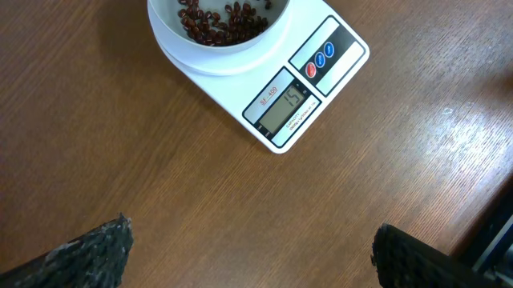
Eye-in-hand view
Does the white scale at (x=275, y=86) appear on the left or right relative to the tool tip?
right
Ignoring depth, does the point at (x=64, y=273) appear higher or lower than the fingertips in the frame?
lower
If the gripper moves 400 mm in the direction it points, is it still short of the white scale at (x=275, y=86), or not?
no
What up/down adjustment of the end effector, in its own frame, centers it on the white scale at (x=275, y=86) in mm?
7 mm up
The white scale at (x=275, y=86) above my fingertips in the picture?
yes
